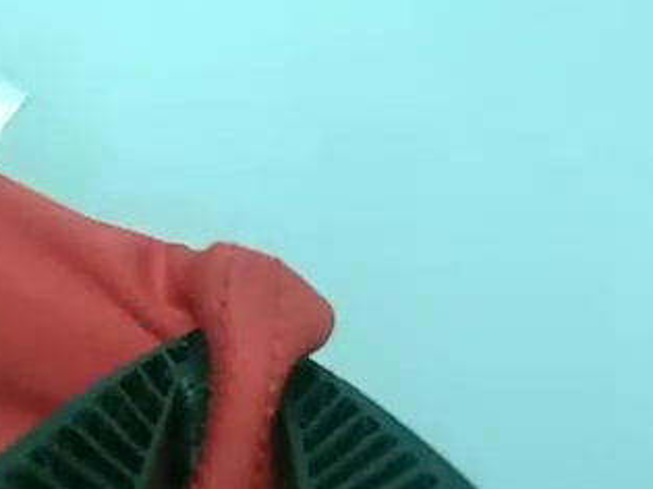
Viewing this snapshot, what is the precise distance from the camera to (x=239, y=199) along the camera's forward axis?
21.64 inches

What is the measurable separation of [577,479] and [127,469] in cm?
58.4

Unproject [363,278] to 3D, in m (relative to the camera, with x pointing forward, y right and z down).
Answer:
(0.571, 0.023, 0.021)

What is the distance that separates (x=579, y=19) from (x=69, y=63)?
0.28 m

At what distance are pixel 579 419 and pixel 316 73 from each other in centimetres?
28.8

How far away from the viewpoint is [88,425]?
109 mm

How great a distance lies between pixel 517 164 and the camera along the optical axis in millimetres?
532

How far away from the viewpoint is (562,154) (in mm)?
527

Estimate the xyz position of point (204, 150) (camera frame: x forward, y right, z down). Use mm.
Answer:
(536, -71, -55)

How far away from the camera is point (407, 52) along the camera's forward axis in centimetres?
50.3

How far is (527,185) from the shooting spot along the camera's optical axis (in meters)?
0.54

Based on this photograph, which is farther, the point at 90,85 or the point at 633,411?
the point at 633,411

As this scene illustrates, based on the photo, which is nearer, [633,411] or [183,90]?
[183,90]

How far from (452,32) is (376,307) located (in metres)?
0.18

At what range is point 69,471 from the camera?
10.0cm

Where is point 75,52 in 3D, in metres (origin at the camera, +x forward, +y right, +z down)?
(0.512, -0.139, -0.107)

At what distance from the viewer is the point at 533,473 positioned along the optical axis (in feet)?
2.10

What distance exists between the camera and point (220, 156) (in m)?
0.54

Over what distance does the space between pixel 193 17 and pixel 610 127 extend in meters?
0.24

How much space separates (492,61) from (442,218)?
9.8cm
